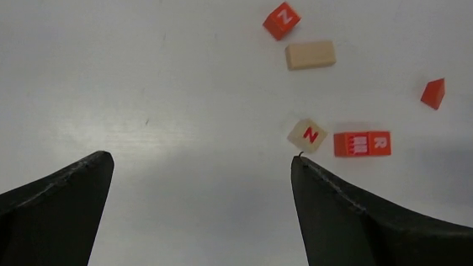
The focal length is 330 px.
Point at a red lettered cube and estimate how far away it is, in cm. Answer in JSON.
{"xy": [279, 23], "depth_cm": 39.2}
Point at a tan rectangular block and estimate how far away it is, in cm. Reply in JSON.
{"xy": [316, 54], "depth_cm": 40.9}
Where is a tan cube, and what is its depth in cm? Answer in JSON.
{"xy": [307, 135], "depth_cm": 38.3}
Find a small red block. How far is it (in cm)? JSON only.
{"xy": [434, 92], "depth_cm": 42.0}
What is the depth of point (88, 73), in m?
0.39
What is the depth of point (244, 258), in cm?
39.2
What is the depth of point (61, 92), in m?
0.38
